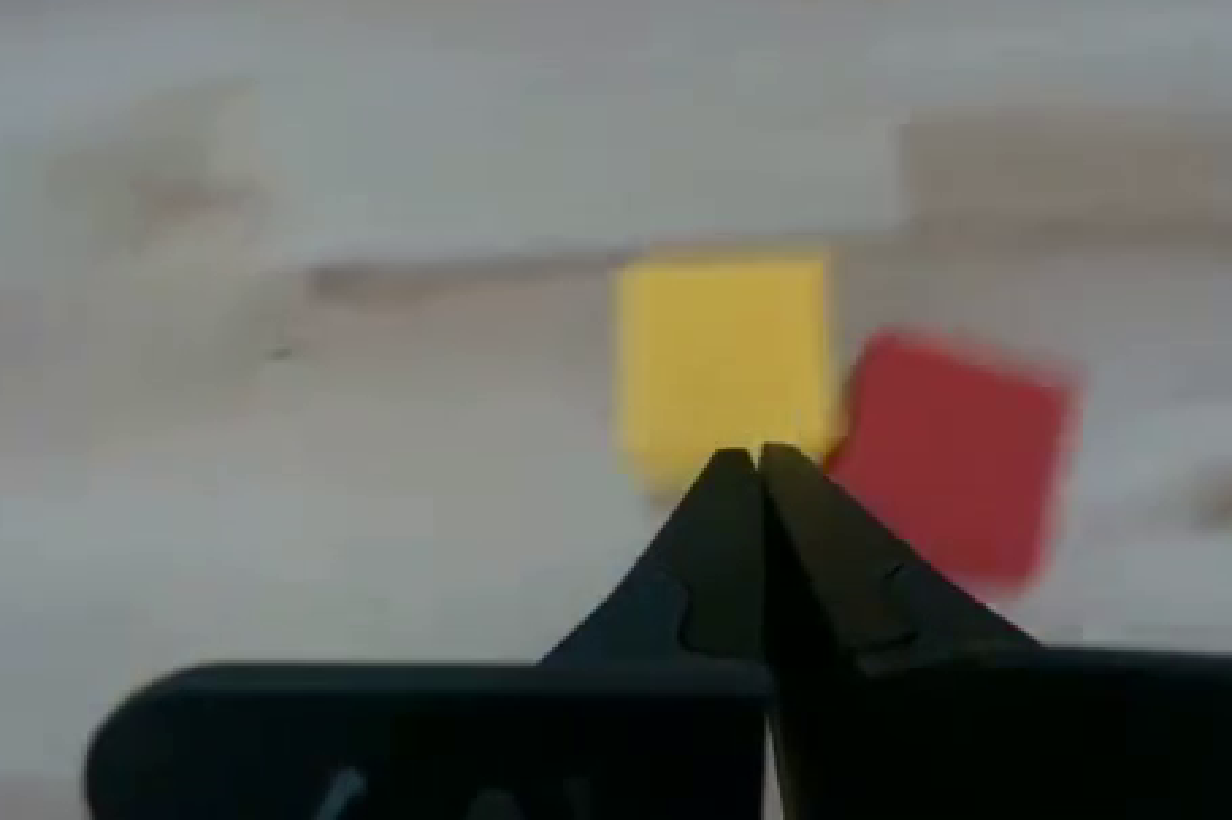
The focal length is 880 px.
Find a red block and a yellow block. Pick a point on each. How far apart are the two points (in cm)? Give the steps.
Red block: pixel (951, 453), depth ≈ 12.3 cm
Yellow block: pixel (721, 361), depth ≈ 12.9 cm
Difference across the image ≈ 3.5 cm
Depth difference = 12.9 − 12.3 = 0.6 cm
Total distance = √(difference across the image² + depth difference²) = √(3.5² + 0.6²) = 3.6 cm
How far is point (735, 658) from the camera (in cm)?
5.9
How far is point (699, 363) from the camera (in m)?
0.129
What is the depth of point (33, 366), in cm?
16.8
